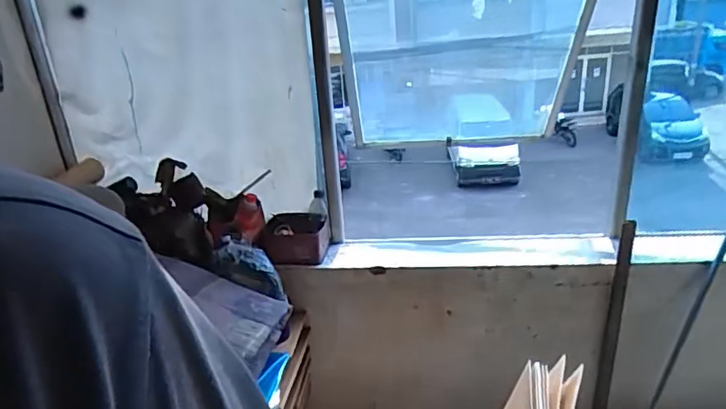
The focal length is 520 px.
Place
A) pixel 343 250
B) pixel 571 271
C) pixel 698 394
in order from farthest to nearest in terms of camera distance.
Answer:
pixel 698 394, pixel 343 250, pixel 571 271

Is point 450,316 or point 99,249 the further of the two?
point 450,316

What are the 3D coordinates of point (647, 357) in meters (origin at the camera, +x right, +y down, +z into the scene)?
(0.872, 0.469, 1.609)

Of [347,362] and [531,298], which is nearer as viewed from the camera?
[531,298]

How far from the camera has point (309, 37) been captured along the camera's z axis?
1629 mm

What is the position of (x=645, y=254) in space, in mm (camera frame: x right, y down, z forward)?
(834, 149, 1546)

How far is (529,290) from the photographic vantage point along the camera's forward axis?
1.555 meters

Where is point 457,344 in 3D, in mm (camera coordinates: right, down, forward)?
(306, 455, 1703)

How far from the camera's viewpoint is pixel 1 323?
0.458ft

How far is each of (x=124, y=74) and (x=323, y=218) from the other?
0.848m

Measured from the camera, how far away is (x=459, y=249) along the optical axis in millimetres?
1648

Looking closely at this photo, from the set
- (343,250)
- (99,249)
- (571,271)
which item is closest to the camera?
(99,249)

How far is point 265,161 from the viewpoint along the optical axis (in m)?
1.832

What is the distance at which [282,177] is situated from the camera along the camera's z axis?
6.008 ft

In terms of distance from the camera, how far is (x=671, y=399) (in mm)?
2134

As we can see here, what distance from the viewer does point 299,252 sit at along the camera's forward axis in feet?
5.417

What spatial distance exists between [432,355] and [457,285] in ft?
0.992

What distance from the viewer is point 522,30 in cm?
202.2

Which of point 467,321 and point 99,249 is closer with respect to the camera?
point 99,249

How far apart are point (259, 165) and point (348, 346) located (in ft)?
2.270

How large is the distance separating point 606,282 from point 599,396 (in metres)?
0.411

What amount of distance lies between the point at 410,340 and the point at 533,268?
46.6 centimetres

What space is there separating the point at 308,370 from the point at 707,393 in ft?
5.219
